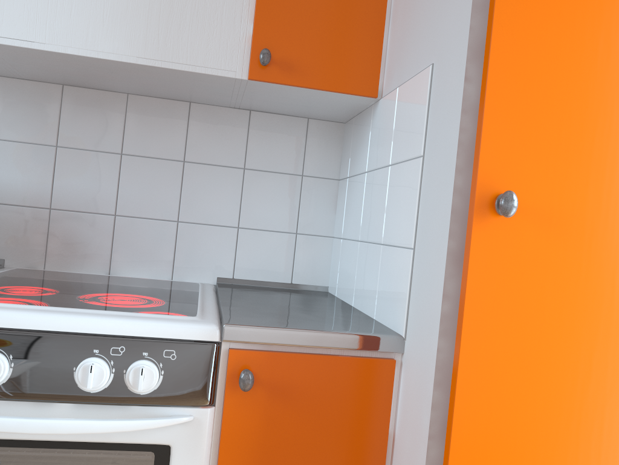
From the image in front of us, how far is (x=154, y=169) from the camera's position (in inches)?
64.6

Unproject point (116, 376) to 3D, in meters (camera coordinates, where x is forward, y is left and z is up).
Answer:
(0.97, 0.32, -0.27)

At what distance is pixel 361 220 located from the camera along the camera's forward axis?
1444 millimetres

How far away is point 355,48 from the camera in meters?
1.37

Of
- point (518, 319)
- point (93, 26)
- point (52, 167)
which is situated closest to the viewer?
point (518, 319)

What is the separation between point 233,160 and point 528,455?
1.16 m

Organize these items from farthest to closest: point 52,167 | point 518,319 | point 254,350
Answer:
point 52,167
point 254,350
point 518,319

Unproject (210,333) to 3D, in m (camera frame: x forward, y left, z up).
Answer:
(1.01, 0.16, -0.20)

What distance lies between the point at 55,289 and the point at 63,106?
634 mm

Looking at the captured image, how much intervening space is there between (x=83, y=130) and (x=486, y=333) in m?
1.29

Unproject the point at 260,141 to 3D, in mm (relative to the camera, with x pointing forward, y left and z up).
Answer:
(1693, 103, 267)

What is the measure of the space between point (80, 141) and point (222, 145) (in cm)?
42

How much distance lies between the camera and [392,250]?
1184 millimetres

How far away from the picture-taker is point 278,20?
4.39 feet

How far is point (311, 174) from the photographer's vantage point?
5.65ft

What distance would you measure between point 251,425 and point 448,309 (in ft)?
1.42

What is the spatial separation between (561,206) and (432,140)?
289 mm

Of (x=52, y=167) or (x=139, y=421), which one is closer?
(x=139, y=421)

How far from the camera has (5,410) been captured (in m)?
0.95

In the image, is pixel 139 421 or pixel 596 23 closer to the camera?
pixel 596 23

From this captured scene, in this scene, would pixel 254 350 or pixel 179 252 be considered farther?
pixel 179 252

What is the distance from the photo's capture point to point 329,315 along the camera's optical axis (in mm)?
1249

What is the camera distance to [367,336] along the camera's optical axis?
3.48 ft
